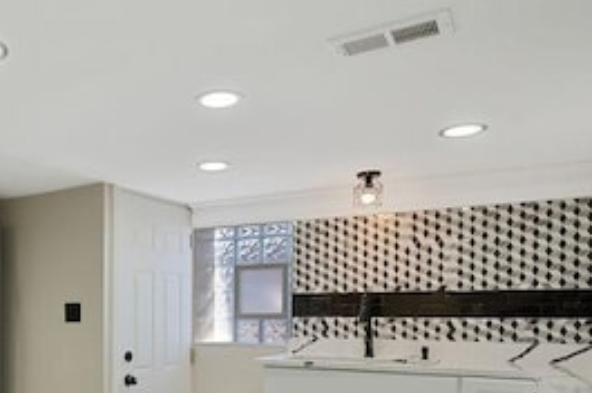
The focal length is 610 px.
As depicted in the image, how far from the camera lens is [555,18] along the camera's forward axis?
1.91 metres

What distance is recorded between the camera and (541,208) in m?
3.78

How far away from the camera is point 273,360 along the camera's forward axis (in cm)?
345

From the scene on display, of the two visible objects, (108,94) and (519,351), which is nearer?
(108,94)

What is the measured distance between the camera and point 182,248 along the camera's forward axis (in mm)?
4256

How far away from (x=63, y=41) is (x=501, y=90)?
4.95 feet

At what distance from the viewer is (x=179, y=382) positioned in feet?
13.3

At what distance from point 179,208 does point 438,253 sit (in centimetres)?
168

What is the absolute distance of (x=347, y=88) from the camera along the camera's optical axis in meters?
2.27

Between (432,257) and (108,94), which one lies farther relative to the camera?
(432,257)

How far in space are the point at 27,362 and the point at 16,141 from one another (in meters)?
1.65

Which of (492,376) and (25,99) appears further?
(492,376)

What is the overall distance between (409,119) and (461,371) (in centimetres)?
130

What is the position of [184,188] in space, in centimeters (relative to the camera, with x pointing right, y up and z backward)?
(-70, 5, -376)

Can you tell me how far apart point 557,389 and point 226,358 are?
2.11 m

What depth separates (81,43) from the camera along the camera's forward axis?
1731 millimetres

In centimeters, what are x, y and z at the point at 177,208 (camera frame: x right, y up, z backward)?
(-84, -8, -425)

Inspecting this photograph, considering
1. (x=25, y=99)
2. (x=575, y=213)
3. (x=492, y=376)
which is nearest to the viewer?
(x=25, y=99)

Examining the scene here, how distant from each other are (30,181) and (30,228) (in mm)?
435

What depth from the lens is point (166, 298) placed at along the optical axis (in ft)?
13.2

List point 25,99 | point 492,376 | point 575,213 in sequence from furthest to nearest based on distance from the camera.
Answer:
point 575,213, point 492,376, point 25,99

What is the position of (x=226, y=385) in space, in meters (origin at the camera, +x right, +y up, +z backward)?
(-0.48, -1.32, -4.17)

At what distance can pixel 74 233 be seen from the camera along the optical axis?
11.5 feet
